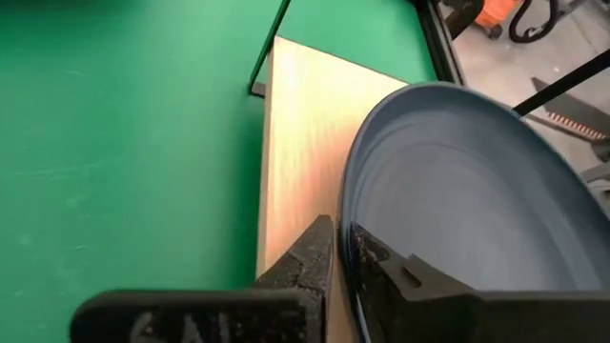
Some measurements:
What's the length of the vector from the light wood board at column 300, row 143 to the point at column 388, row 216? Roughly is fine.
53 mm

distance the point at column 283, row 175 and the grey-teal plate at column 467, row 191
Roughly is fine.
104 mm

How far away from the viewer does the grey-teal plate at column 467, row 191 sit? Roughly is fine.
169 mm

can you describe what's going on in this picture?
a dark gripper has its jaws at the rim of a grey-blue plate, which is over a light wooden board. there's a flat green surface on the left, and some thin black bars run near the top. a pale floor with a bit of clutter shows in the top right corner.

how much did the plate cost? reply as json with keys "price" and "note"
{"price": null, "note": "can't tell the price from the photo"}

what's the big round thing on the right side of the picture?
it's a dark grey-blue plate.

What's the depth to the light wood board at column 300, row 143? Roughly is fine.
148 mm

